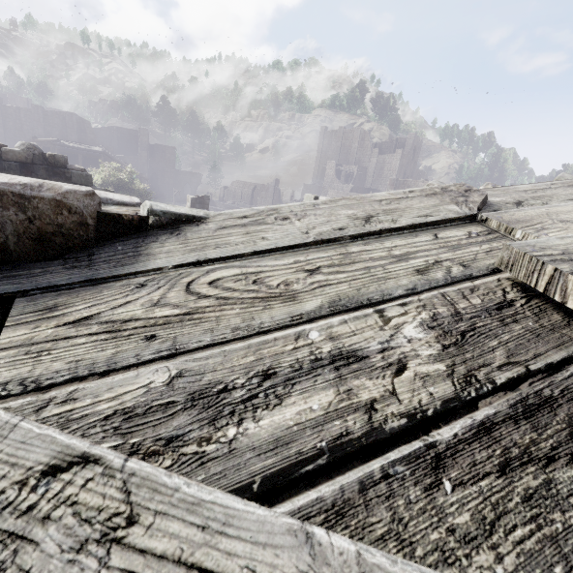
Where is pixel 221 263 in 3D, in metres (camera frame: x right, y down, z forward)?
(-0.36, -0.13, 1.72)

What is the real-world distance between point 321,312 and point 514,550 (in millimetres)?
938

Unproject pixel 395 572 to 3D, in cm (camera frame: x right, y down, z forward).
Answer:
(21, 54, 59)

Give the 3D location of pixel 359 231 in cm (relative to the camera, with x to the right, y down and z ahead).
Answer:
(49, -37, 206)

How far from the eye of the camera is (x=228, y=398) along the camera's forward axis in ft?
3.45

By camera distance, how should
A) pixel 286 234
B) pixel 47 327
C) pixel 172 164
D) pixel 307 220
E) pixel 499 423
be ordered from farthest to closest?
pixel 172 164
pixel 307 220
pixel 286 234
pixel 47 327
pixel 499 423

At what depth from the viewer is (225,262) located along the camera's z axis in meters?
1.73

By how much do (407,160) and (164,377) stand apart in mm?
74289

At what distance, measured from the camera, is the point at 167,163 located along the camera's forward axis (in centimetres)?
6613

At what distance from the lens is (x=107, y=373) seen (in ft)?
3.61

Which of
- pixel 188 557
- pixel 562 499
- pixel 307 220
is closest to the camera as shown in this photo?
pixel 188 557

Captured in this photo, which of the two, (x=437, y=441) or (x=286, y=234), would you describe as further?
(x=286, y=234)

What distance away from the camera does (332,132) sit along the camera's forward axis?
231 feet

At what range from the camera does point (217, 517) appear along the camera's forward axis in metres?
0.66

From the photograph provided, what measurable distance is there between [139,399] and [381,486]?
30.9 inches

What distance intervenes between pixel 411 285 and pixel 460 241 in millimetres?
768

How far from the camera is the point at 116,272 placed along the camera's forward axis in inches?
61.1

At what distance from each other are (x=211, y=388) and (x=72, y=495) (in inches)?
17.8

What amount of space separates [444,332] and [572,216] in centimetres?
208

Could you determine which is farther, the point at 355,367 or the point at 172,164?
the point at 172,164

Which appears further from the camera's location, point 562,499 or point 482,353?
point 482,353

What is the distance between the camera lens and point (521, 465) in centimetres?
94

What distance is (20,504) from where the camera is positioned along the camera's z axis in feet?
2.22
